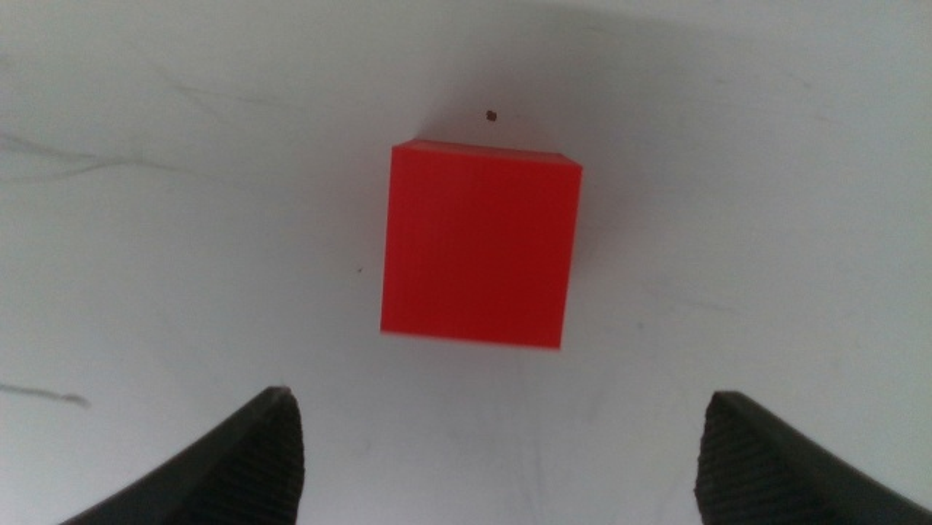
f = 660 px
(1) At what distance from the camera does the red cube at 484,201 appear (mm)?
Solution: The camera is 161 mm from the red cube at 484,201.
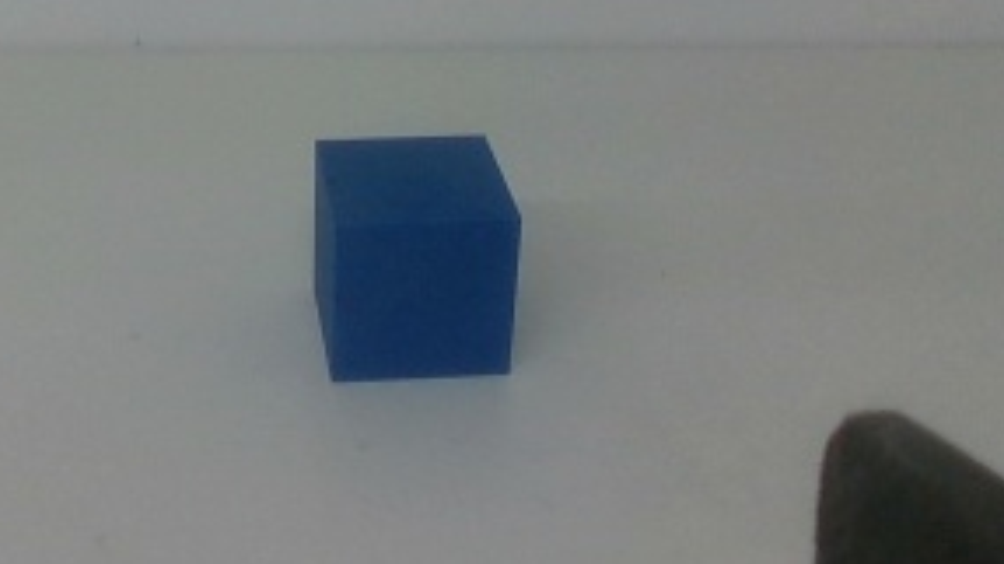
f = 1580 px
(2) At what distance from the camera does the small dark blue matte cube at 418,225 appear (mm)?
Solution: The camera is 410 mm from the small dark blue matte cube at 418,225.
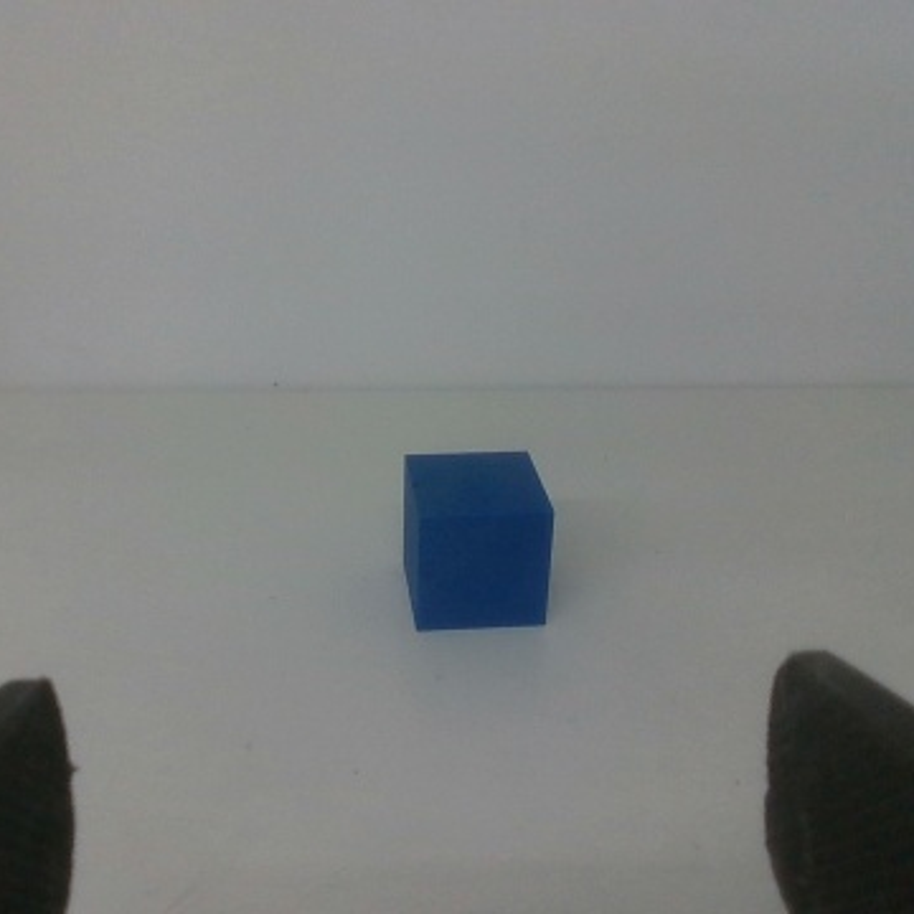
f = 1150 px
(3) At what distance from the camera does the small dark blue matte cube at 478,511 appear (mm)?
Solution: The camera is 412 mm from the small dark blue matte cube at 478,511.
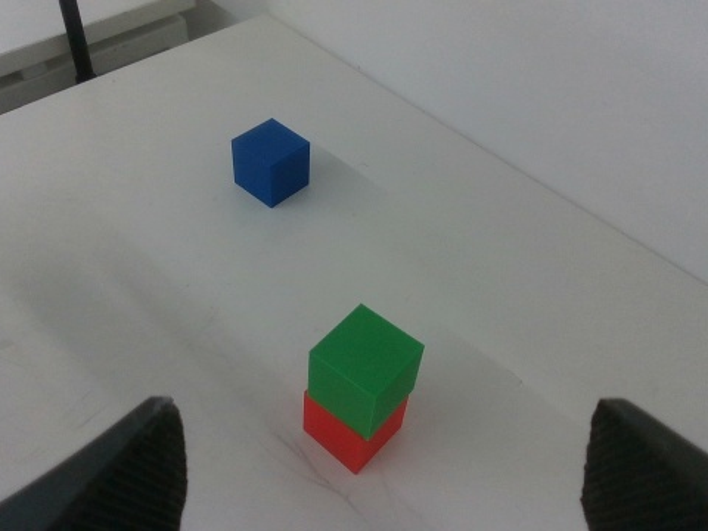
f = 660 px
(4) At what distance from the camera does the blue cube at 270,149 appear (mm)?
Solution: The camera is 584 mm from the blue cube at 270,149.
